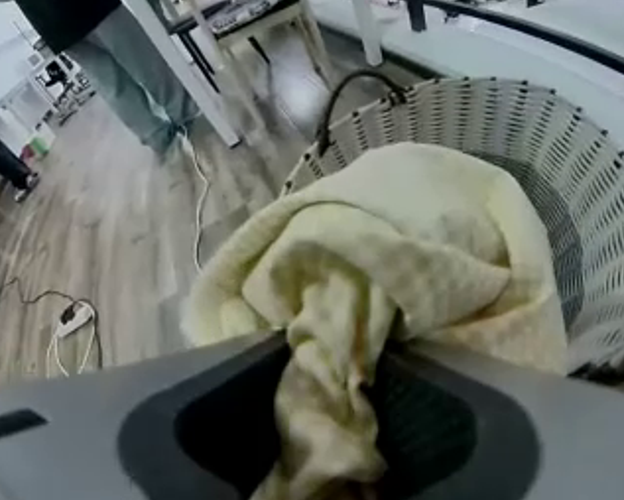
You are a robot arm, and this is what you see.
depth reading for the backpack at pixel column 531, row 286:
no backpack visible
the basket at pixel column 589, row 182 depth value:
269 millimeters
